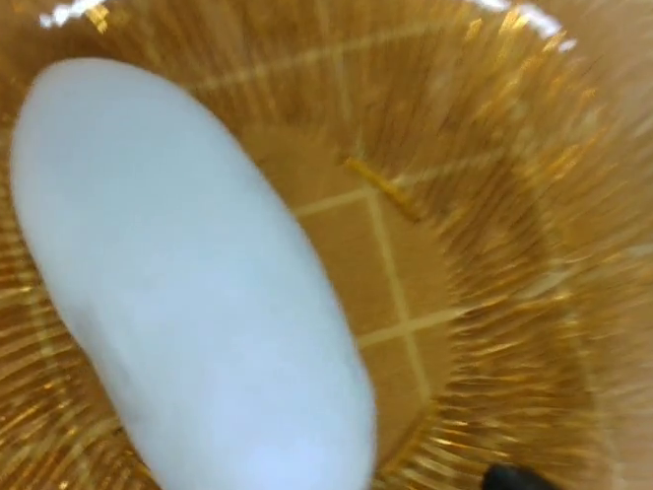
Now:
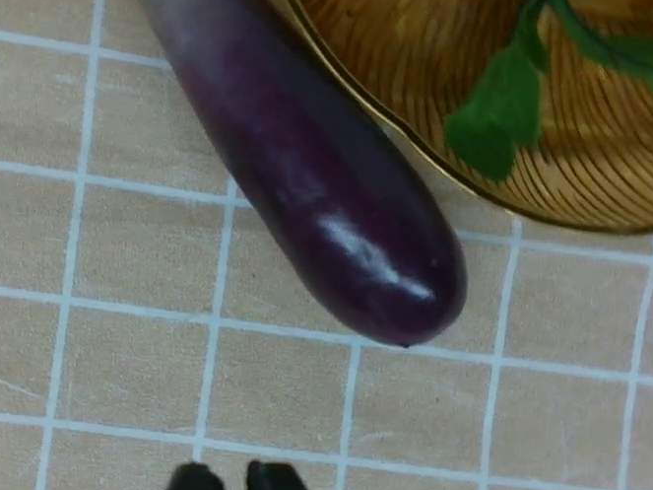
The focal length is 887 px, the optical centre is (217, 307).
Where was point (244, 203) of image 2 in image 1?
out of view
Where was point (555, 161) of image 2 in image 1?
out of view
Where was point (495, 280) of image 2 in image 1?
out of view
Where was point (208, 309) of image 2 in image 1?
out of view
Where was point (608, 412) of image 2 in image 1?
out of view
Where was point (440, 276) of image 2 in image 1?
out of view
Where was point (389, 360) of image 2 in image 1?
out of view
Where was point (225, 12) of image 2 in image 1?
out of view
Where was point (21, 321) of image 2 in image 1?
out of view
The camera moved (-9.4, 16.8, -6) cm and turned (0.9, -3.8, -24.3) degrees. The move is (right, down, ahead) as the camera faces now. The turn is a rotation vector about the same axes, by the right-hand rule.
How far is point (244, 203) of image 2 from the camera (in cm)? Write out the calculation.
Same point in image 1: out of view, so can't triangulate
Estimated depth: about 28.7 cm
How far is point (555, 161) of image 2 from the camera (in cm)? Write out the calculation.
Same point in image 1: out of view, so can't triangulate
Estimated depth: about 28.5 cm
